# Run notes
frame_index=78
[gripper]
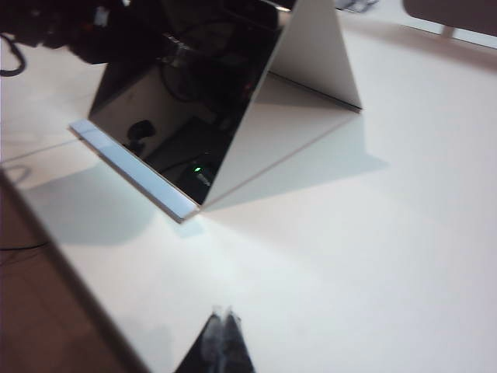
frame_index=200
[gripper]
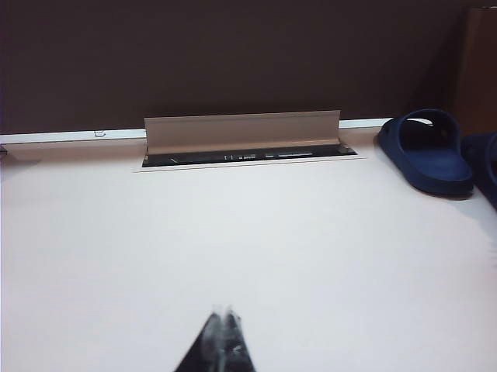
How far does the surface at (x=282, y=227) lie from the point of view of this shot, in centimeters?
42.1 cm
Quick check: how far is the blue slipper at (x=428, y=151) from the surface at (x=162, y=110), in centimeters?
46.7 cm
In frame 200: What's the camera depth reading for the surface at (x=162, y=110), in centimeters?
66.8 cm
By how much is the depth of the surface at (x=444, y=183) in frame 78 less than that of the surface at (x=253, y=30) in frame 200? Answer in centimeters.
28.5 cm
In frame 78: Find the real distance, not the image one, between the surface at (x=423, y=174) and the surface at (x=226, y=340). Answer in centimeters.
29.7 cm
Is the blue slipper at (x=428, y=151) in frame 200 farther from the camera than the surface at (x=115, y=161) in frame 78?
yes
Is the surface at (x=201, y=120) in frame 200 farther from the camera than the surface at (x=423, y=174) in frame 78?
yes
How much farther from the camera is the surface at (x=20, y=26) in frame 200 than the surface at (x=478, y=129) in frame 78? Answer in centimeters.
16.5 cm
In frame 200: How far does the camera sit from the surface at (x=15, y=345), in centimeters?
27.6 cm
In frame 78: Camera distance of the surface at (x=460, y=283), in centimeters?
24.2 cm
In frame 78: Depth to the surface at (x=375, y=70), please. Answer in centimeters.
51.3 cm
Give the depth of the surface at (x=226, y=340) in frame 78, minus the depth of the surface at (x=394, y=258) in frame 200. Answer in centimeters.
-27.9 cm
